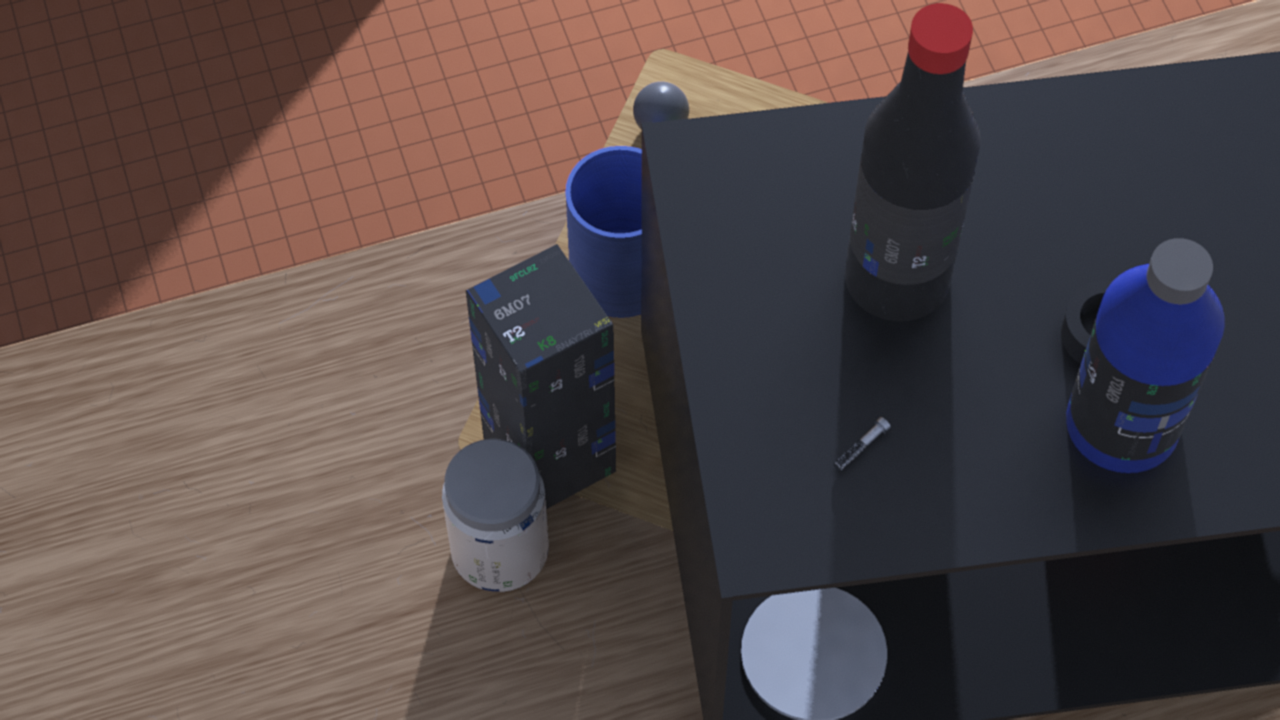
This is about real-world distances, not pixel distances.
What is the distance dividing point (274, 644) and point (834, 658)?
352 mm

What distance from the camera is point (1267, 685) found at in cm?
151.6

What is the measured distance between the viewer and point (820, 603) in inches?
60.31

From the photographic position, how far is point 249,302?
5.419 feet

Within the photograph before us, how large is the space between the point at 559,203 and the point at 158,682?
0.432 metres

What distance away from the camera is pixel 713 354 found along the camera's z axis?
1349 mm

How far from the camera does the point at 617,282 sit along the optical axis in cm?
160.5

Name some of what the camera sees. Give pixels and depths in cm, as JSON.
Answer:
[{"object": "bottle", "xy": [1146, 359], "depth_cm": 121.2}, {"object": "coaster", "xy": [814, 654], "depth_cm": 151.5}]

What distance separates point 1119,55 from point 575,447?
1.730 feet

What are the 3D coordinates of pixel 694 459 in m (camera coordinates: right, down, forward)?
(0.030, 0.055, 1.340)

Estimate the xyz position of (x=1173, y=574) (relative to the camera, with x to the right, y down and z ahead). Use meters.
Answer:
(0.340, 0.137, 1.546)

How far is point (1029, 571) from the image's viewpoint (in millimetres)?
1547

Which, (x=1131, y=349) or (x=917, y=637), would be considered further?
(x=917, y=637)

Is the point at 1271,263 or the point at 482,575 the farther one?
the point at 482,575

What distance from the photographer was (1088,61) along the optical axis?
175.1 cm

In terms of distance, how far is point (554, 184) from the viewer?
2.537m

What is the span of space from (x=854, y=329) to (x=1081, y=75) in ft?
0.739
